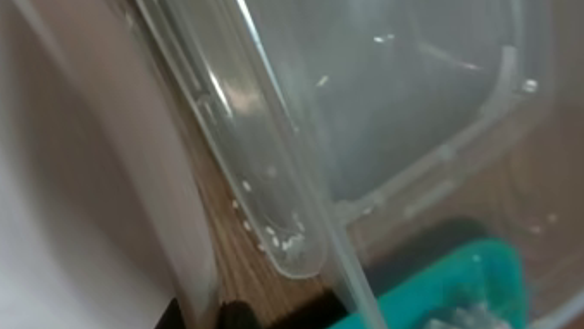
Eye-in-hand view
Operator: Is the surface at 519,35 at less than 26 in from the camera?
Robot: yes
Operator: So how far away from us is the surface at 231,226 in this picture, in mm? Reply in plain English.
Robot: The distance between the lens and the surface at 231,226 is 276 mm.
